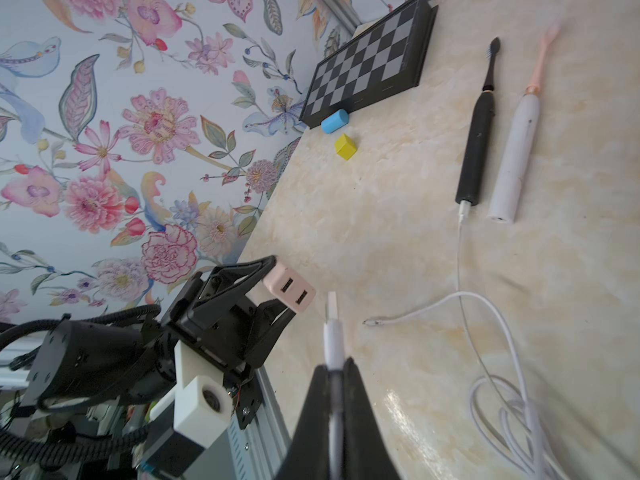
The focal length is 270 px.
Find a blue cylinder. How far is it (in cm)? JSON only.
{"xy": [337, 121], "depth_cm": 55.8}
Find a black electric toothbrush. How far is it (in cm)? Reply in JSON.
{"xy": [473, 167], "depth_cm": 30.5}
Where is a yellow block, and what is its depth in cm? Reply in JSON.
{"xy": [345, 145], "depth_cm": 49.9}
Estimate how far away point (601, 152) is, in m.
0.242
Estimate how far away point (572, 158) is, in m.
0.256
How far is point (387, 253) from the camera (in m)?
0.381
